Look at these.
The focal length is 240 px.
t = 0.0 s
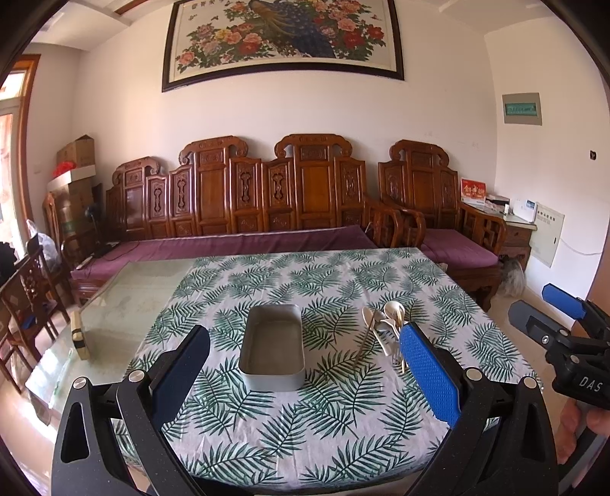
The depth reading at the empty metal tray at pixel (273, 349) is 0.48 m.
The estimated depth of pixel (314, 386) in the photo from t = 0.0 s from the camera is 0.40 m.
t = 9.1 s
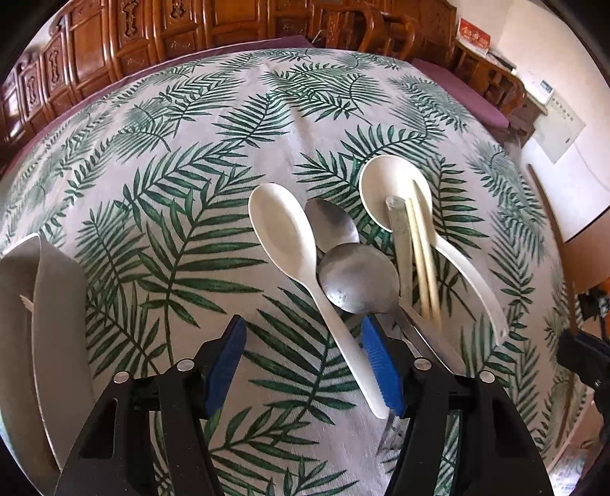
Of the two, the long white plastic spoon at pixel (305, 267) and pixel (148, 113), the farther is pixel (148, 113).
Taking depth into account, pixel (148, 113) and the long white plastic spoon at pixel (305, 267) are 0.29 m apart.
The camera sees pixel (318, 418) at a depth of 0.11 m.
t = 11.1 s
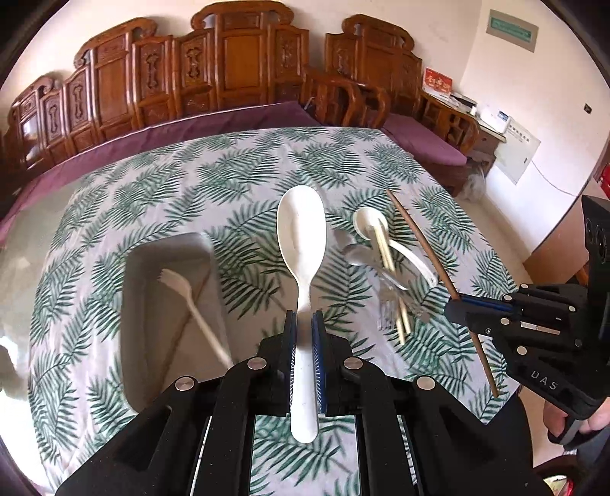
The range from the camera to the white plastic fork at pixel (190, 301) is 0.26 m.
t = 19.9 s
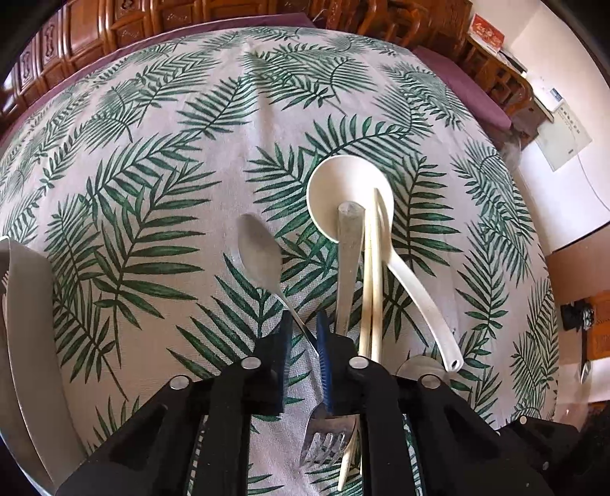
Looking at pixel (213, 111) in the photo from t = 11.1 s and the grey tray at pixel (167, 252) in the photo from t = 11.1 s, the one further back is pixel (213, 111) in the photo from t = 11.1 s.
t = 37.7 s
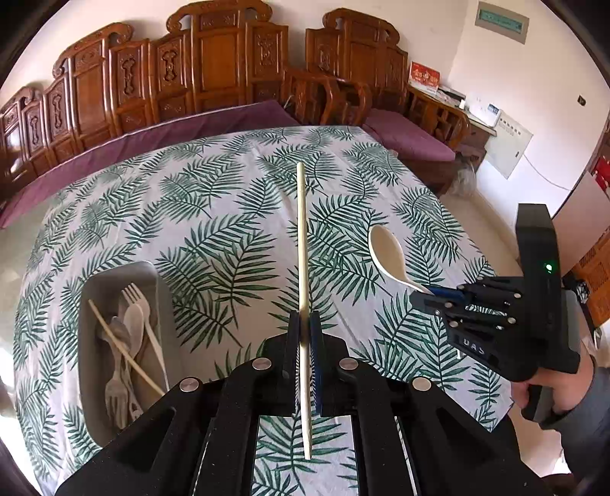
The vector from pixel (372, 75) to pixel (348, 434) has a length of 1.58 m.
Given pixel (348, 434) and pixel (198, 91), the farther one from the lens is pixel (198, 91).
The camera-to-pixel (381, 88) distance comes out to 1.11 m.
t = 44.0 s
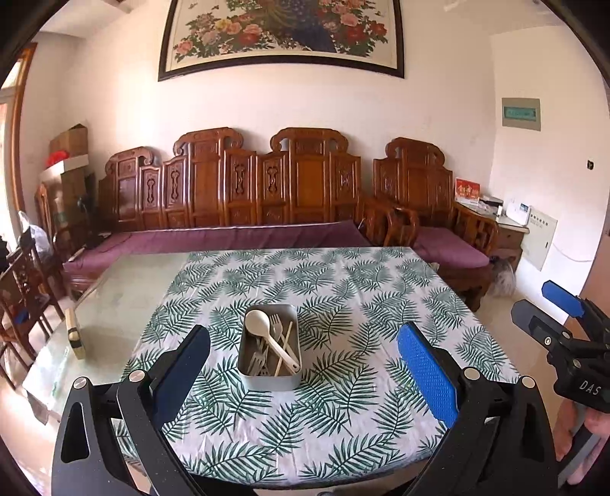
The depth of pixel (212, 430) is 0.31 m.
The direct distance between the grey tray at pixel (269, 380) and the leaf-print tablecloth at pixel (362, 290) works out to 0.43 m.
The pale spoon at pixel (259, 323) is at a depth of 0.51 m.
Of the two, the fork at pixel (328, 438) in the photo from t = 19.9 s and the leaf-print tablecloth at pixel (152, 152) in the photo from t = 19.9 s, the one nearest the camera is the fork.
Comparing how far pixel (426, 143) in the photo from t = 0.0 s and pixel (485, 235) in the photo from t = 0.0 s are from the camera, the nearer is pixel (485, 235) in the photo from t = 0.0 s.
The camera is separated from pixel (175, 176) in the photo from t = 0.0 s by 1.44 m.
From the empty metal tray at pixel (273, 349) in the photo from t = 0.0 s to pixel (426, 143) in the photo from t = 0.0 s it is 1.75 m.
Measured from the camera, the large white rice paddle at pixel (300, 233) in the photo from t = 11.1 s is 0.16 m away.
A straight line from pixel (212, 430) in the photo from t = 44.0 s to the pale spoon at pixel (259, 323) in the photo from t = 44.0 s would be 0.26 m long.
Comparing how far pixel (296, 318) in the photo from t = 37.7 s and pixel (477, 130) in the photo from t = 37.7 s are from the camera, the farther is pixel (477, 130) in the photo from t = 37.7 s.
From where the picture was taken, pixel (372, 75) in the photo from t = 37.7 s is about 1.04 m away.
